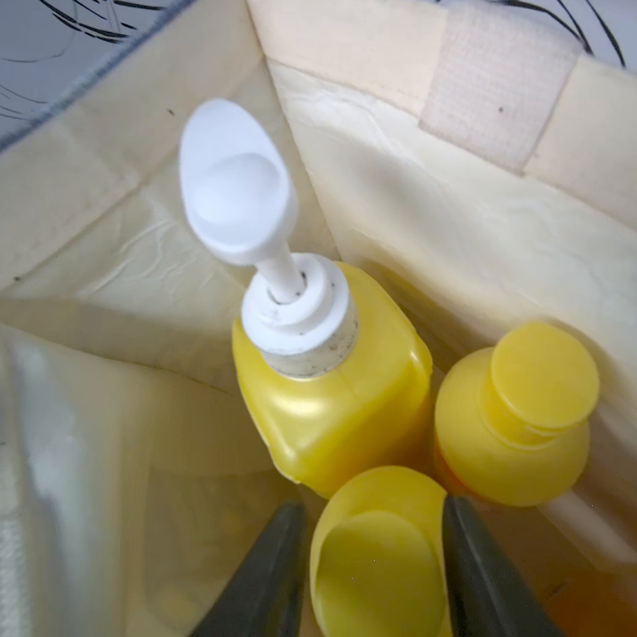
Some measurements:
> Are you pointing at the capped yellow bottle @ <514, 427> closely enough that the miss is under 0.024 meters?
No.
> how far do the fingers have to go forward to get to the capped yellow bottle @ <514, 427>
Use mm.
Estimated 16 millimeters.
